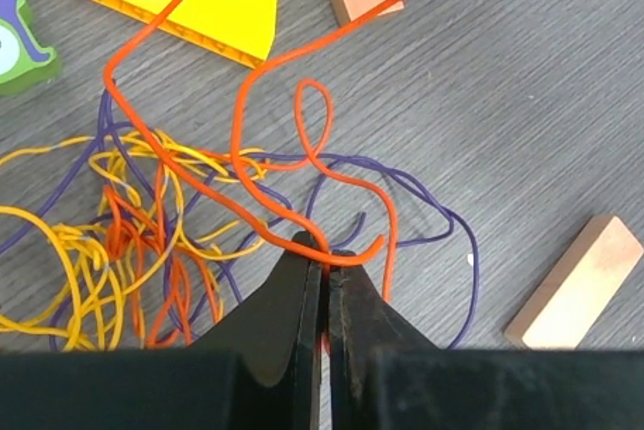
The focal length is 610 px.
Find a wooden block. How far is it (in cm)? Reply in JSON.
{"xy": [551, 323], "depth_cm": 26.3}
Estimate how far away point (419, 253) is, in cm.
26.1
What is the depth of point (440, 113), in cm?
27.0
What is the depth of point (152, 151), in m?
0.23
